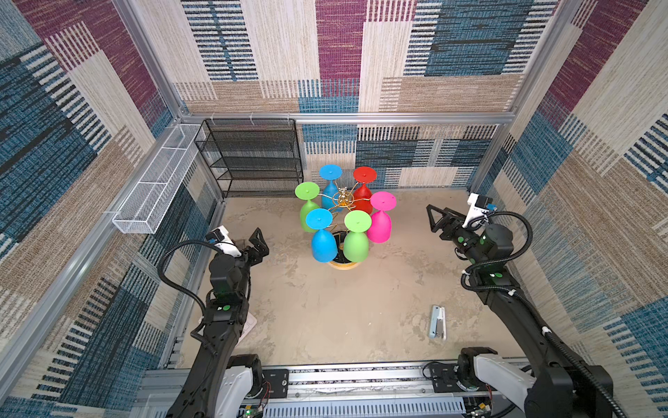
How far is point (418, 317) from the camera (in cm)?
86.7
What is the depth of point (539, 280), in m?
0.875
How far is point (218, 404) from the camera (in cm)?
51.8
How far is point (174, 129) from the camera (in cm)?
89.2
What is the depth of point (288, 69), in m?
0.839
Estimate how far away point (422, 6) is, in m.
0.718
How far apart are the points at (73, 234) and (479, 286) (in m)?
0.899
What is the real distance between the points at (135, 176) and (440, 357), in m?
1.022
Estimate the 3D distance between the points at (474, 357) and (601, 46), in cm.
82.3
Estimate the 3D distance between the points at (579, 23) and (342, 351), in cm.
112.8
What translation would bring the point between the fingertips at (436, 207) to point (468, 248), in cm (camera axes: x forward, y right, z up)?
-10.2, 4.3, -10.5
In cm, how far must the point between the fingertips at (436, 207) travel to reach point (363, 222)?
22.4
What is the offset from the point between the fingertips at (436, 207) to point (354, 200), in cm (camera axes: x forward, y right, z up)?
3.2, -23.8, 2.2
